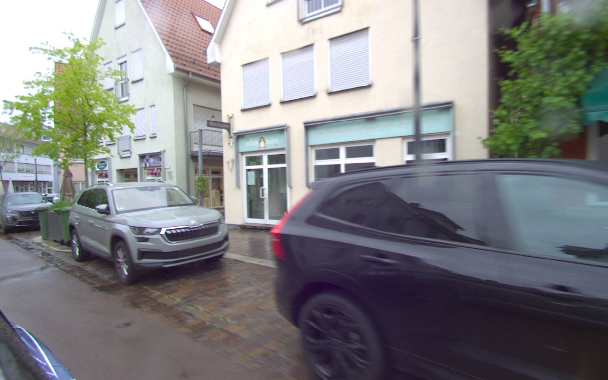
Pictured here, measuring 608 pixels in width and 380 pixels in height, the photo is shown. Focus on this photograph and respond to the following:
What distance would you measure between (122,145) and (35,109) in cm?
852

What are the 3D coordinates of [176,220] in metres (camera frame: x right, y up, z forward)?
(-2.08, -0.48, 5.36)

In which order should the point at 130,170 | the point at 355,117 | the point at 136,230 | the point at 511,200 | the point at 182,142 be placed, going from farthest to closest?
the point at 130,170 → the point at 182,142 → the point at 355,117 → the point at 136,230 → the point at 511,200

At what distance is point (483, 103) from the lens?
6874mm

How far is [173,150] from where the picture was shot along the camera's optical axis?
47.3 feet

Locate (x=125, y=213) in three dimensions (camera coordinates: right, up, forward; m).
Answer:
(-3.02, -0.39, 5.55)

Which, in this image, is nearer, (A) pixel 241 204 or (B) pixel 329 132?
(B) pixel 329 132

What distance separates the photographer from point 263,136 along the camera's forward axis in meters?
10.2

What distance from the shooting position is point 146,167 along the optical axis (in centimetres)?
1556

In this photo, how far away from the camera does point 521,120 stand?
584 cm

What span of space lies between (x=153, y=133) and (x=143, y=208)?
10.7 metres

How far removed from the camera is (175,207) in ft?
20.3

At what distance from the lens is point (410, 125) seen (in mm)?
7706

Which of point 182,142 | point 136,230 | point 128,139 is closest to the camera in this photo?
point 136,230

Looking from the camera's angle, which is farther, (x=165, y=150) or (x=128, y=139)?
(x=128, y=139)

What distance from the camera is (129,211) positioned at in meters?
5.77

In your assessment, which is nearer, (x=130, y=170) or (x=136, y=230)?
(x=136, y=230)

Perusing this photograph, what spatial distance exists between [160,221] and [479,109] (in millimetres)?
6554

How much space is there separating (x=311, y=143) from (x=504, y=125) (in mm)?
4787

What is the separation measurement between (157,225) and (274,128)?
17.5 feet

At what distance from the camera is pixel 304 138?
30.9 ft

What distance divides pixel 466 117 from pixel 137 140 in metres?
14.6

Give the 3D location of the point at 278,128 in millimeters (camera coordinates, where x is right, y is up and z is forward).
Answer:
(-746, 1736, 9621)
